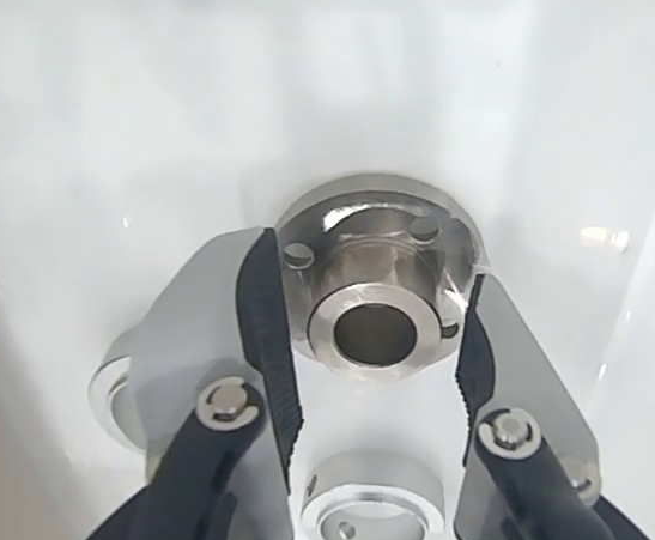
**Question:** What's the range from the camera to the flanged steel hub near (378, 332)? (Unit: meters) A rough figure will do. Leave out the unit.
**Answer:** 0.13

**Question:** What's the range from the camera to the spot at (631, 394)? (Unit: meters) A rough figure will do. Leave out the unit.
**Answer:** 0.16

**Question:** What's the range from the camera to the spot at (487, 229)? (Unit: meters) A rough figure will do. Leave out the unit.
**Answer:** 0.14

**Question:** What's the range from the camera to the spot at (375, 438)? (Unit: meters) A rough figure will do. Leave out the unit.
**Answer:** 0.18

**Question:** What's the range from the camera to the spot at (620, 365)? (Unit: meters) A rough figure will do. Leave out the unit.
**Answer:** 0.16

